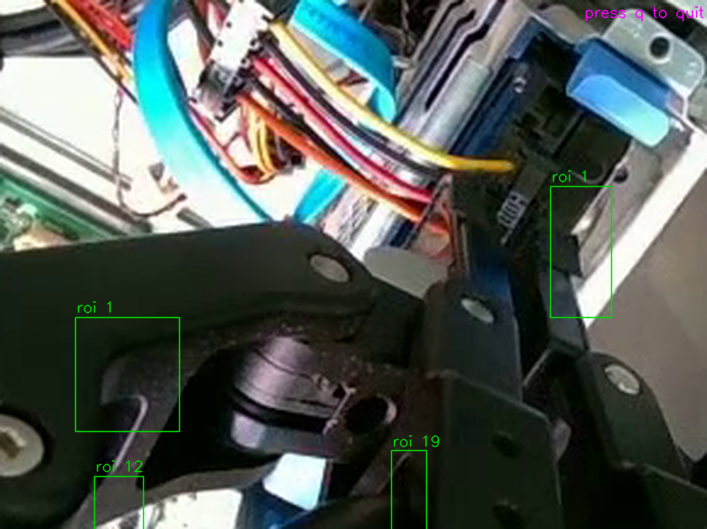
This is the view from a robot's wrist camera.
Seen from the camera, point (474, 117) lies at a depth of 0.169 meters.
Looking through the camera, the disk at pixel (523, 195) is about 0.166 meters away.
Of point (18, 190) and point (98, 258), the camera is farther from point (18, 190).
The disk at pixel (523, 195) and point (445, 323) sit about 0.058 meters from each other.
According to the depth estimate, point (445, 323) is 0.114 meters from the camera.
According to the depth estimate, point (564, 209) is 0.167 meters from the camera.
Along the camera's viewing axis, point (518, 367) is 0.113 meters out.
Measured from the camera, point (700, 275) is 0.262 meters away.
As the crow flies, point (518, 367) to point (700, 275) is 0.168 meters.
